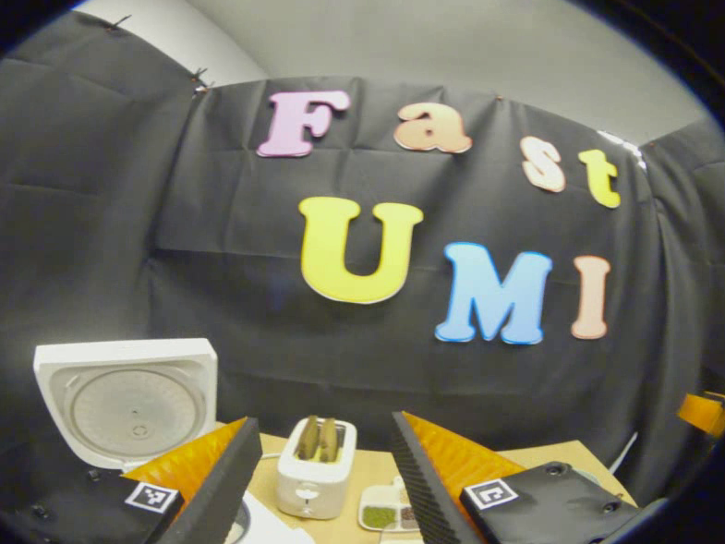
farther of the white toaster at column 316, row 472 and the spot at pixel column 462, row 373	the spot at pixel column 462, row 373
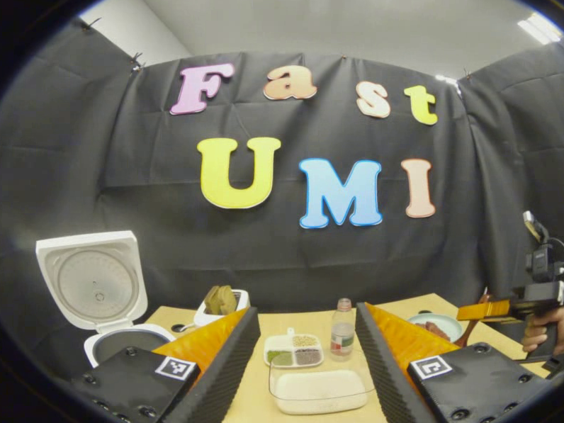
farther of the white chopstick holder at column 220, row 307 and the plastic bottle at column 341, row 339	the white chopstick holder
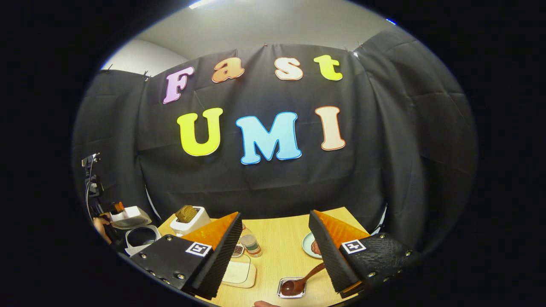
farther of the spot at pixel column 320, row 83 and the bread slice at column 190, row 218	the spot at pixel column 320, row 83
